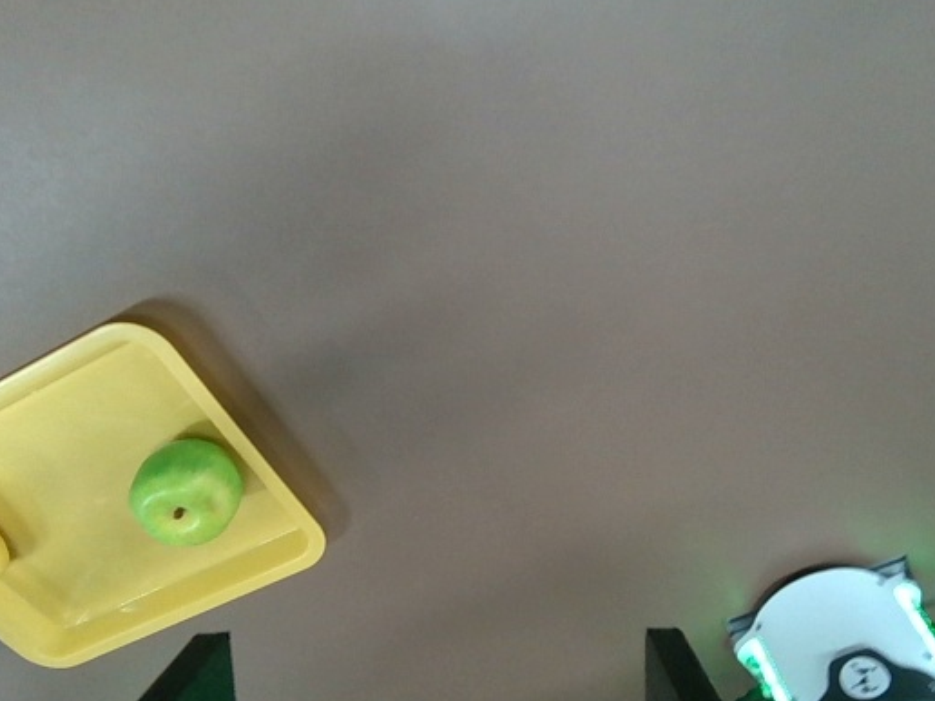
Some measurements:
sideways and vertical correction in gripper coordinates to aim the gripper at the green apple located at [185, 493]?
209 millimetres left and 59 millimetres down
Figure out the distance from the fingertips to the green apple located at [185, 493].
414 millimetres
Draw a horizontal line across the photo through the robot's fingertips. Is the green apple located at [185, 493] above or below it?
above
